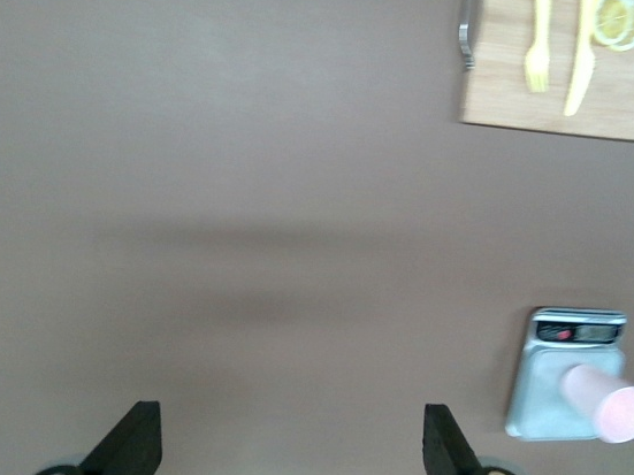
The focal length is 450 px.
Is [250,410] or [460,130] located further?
[250,410]

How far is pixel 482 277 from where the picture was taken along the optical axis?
1.981 feet

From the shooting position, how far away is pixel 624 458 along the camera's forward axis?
70.9 cm

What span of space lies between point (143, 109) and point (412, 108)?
0.31m

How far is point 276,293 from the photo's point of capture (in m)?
0.57

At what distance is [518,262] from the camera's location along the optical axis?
0.61 meters

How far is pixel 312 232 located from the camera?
22.01 inches

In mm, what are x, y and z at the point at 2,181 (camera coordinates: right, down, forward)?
(-352, -63, 501)

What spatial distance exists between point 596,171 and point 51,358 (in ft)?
2.45

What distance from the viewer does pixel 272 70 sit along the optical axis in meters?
0.51

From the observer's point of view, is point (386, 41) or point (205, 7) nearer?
point (205, 7)

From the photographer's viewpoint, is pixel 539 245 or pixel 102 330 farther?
pixel 539 245

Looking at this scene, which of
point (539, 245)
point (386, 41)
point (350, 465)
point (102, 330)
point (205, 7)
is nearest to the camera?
point (205, 7)

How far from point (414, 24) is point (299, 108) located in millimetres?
166

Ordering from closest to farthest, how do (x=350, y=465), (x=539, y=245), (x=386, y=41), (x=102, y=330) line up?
1. (x=386, y=41)
2. (x=102, y=330)
3. (x=539, y=245)
4. (x=350, y=465)

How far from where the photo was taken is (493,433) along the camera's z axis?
66.5cm

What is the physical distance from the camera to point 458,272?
597 millimetres

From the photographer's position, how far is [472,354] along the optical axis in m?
0.63

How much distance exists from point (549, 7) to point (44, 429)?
82.2cm

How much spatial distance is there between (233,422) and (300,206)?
1.024 ft

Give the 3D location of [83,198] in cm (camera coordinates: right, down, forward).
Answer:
(-27.0, -4.5, 51.6)

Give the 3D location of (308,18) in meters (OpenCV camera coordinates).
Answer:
(-0.009, -0.246, 0.503)

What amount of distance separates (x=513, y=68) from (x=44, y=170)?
22.31 inches
